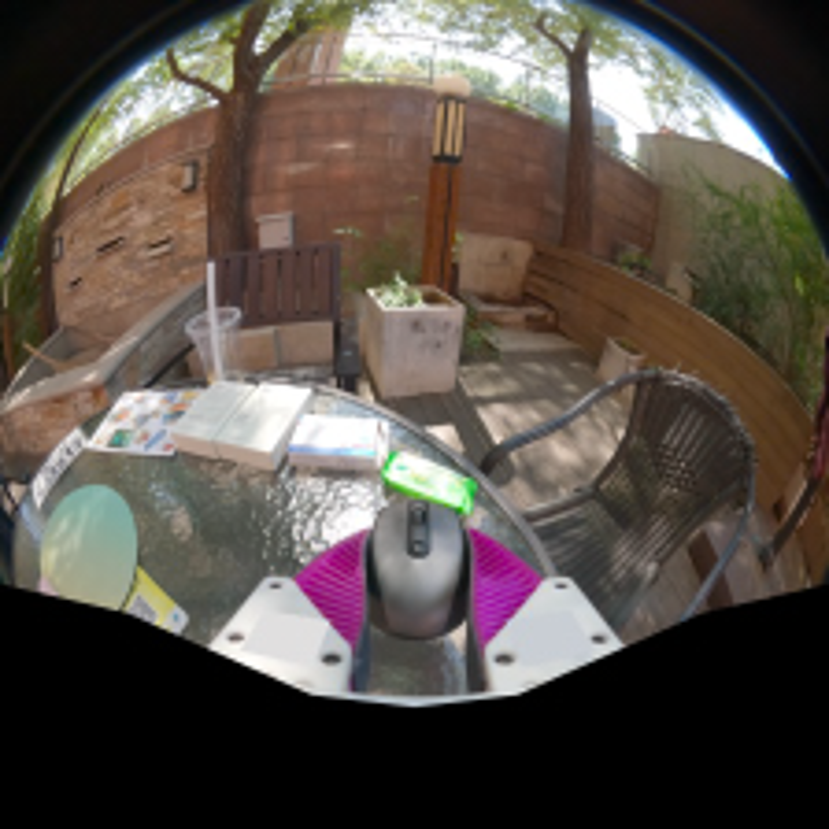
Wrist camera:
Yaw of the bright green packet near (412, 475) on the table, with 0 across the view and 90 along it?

Roughly 20 degrees.

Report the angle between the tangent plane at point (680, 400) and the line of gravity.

Roughly 16 degrees.

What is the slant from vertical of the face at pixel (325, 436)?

Roughly 88 degrees.

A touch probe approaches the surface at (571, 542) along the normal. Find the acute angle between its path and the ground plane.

Roughly 87 degrees.

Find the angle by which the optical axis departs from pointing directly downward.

Roughly 54 degrees.

